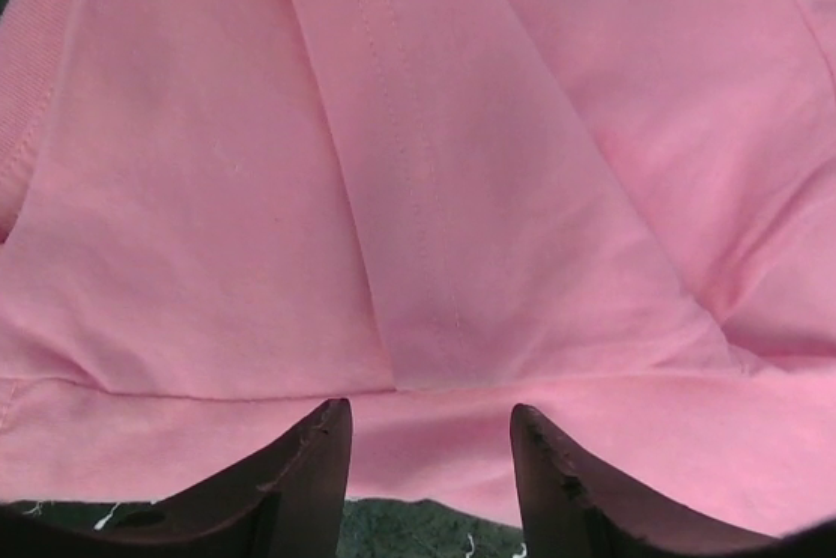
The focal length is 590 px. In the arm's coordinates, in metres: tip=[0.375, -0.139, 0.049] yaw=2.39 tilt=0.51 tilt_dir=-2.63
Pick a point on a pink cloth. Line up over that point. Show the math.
Pink cloth: at (611, 203)
Where the gripper would land: (419, 386)
Gap right in the image: about 0.052 m
Gap up in the image: about 0.051 m
Image right, in the arm's axes = (cos(yaw), sin(yaw)) = (cos(2.39), sin(2.39)) = (-0.731, 0.683)
Image up, in the arm's axes = (-sin(yaw), cos(yaw)) = (-0.683, -0.731)
Move = gap right * image right + gap up * image up = 0.052 * (-0.731, 0.683) + 0.051 * (-0.683, -0.731) = (-0.073, -0.002) m
Target = tip + move = (0.375, -0.139) + (-0.073, -0.002) = (0.302, -0.141) m
Distance to move = sqrt((-0.073)^2 + (-0.002)^2) = 0.073 m
Lined up before the move (within 0.02 m)? 0.073 >= 0.02, so no
